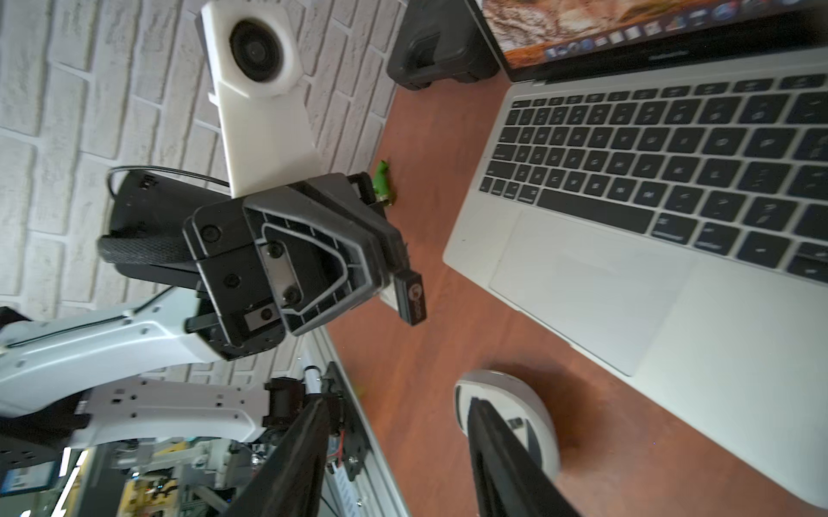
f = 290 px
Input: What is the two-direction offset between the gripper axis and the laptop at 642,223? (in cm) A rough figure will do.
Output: 17 cm to the right, 1 cm up.
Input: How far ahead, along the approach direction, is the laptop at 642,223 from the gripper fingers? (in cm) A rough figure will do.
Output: Approx. 13 cm.
